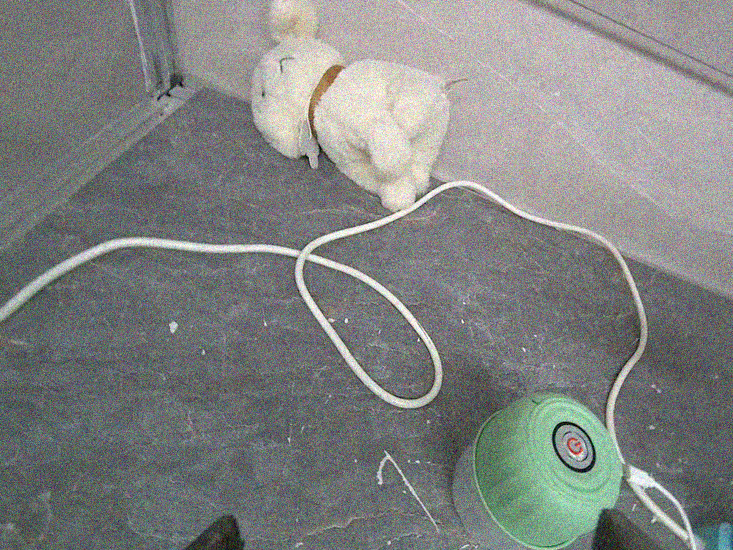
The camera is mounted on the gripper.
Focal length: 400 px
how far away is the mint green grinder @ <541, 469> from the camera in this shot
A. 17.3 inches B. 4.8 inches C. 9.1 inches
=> C
